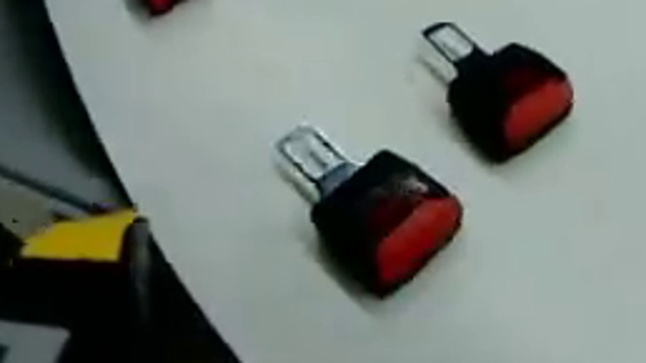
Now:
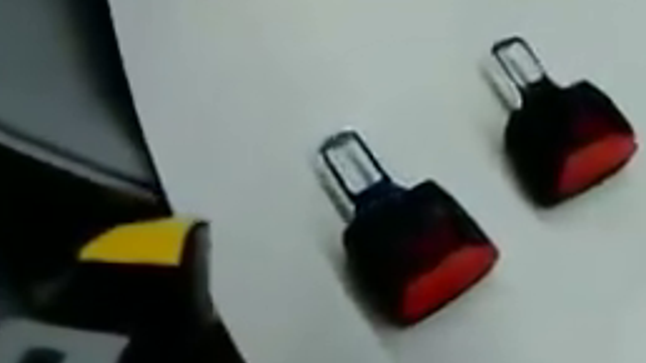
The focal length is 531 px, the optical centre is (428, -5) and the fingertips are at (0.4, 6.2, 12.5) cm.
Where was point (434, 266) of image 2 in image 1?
[401, 227]
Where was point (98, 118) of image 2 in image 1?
[68, 157]
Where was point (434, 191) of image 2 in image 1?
[389, 159]
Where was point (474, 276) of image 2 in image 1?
[443, 235]
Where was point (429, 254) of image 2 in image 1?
[395, 218]
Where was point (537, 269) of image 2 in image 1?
[501, 221]
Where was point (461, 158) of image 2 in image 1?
[411, 134]
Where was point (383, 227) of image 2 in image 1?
[346, 202]
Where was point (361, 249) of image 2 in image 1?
[330, 226]
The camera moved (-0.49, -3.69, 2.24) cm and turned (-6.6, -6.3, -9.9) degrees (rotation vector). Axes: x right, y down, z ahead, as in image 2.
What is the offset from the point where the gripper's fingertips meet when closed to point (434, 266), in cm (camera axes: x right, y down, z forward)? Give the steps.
Match in image 1: (401, 227)
Lens distortion: too large to triangulate
Depth by eye: about 18.0 cm
Right of the camera: about 0.2 cm
Down from the camera: about 10.2 cm
From the fingertips = (right, down, depth) - fingertips = (0.2, 10.2, 18.0) - (0.4, 6.2, 12.5) = (-0.2, 4.0, 5.5) cm
Between the fingers? no
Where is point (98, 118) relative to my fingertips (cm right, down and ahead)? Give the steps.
Match in image 1: (68, 157)
Lens distortion: large, but it mostly cancels out here
Corrected for the turn = (68, 157) rotated by (6.6, 6.3, 9.9) degrees = (139, 31)
Parallax in y = 31 - 118 = -87 px
Pixels from centre = 31 - (-5) = 36 px
Depth = (focal length * move down - pixels from centre * move ahead) / parallax = (531 * (-3.69) - 36 * 2.24) / (-87) = (-1959.39 - 80.64) / (-87) = -2040.03 / (-87) = 23.4 cm
Right of the camera: about -17.3 cm
Down from the camera: about 6.5 cm
From the fingertips = (right, down, depth) - fingertips = (-17.3, 6.5, 23.4) - (0.4, 6.2, 12.5) = (-17.7, 0.3, 10.9) cm
Between the fingers? no
